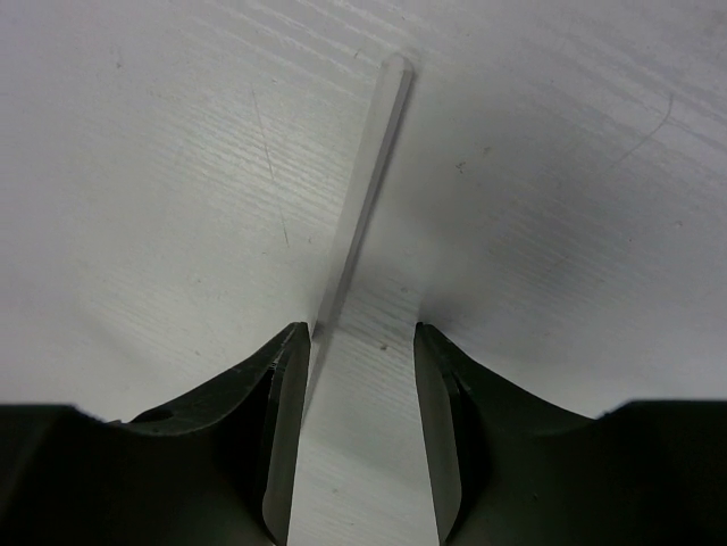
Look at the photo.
Which is farther out, point (91, 163) or point (686, 76)? Answer: point (91, 163)
What's the range from the camera to the white stick @ (364, 191)? Answer in cm. Answer: 13.1
Tell me the distance from the viewpoint to point (99, 155). Answer in cm. Answer: 14.3
What's the camera depth reading for point (158, 130)? Answer in cm. Answer: 13.4
What's the range from the camera to point (354, 363)? Answer in cm. Answer: 16.4
i need the depth for point (562, 327)
Answer in cm. Answer: 13.9
Please report the distance between the lens and point (535, 181). Answer in cm. Answer: 11.9
Estimate the distance that separates the white stick @ (364, 191) and point (686, 76). Answer in cm. Answer: 8.2
